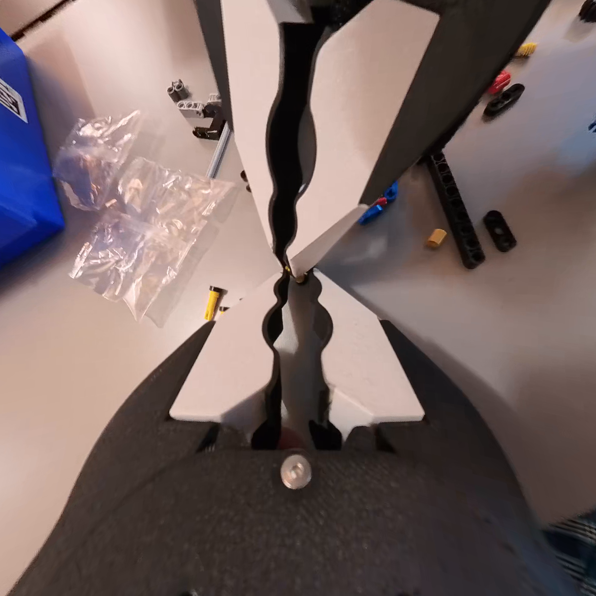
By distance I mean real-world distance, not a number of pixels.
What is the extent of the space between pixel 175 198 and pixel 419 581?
0.725 ft

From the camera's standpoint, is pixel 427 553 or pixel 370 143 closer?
pixel 427 553

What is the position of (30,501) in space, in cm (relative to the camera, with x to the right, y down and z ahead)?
(-17.1, 13.0, 16.0)

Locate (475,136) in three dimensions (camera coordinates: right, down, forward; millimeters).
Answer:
(107, -98, 152)

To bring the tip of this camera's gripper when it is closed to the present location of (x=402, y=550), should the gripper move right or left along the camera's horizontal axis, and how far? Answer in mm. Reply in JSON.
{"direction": "right", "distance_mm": 17}

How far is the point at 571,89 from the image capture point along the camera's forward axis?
0.475ft

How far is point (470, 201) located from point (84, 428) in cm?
27.8

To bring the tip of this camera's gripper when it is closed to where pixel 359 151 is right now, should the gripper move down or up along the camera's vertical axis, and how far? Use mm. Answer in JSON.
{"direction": "up", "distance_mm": 25}

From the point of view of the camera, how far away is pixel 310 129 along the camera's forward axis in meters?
0.10

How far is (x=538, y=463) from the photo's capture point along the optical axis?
112 mm

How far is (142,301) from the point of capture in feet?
0.57

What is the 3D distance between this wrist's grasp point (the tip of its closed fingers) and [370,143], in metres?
0.09

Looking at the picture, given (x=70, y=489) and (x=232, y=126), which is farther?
(x=70, y=489)

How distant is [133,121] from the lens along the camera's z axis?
0.681 ft

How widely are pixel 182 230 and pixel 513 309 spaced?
208 mm

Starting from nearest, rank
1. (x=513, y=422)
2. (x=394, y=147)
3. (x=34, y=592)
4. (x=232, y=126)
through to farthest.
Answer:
(x=34, y=592)
(x=394, y=147)
(x=232, y=126)
(x=513, y=422)

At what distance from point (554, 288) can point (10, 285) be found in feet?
1.23

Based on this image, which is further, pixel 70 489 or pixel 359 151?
pixel 70 489

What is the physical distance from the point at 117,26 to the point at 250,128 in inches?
12.78

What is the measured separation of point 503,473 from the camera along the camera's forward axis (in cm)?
5.2

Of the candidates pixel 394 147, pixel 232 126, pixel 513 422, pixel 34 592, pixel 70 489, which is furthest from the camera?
pixel 70 489

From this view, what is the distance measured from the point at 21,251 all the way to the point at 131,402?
0.787 feet

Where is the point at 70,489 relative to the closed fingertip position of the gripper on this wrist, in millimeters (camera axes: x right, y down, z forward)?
(-142, 135, 5)

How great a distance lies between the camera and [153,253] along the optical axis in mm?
182

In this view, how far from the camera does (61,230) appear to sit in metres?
0.21

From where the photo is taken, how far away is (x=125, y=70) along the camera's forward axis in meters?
0.24

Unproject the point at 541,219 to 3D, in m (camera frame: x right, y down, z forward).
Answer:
(0.130, -0.042, 0.133)
